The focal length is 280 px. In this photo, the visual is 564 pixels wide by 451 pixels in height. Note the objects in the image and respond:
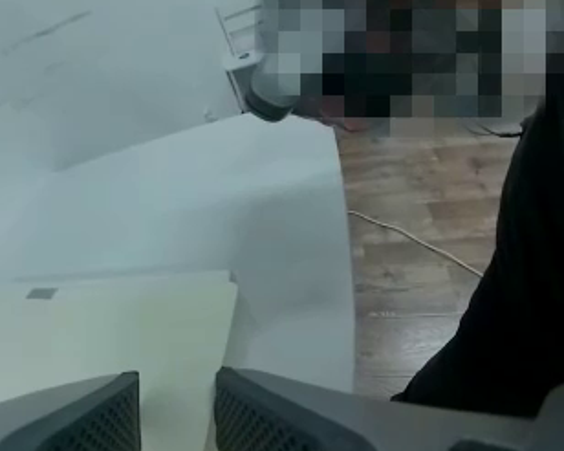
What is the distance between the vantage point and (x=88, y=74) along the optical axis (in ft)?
2.05

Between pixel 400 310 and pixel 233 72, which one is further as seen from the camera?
pixel 233 72

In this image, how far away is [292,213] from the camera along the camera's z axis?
263 mm

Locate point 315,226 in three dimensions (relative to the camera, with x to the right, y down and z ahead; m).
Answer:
(0.029, 0.001, 0.250)

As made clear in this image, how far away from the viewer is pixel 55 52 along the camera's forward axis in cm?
50.3

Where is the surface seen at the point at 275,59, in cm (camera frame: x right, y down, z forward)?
(0.1, -7.8, 12.5)

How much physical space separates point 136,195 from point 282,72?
0.29 metres

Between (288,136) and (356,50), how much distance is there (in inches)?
8.49

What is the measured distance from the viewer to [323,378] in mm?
165

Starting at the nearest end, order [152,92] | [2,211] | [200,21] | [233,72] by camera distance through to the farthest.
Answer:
[2,211] → [152,92] → [200,21] → [233,72]

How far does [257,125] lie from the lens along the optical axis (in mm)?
397

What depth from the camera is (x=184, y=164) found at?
0.37 metres

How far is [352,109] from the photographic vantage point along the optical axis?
0.17 m

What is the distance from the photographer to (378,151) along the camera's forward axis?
1.60 m

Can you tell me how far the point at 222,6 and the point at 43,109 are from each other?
205.5cm

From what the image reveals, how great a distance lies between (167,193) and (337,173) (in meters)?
0.20

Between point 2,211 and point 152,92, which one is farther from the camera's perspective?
point 152,92
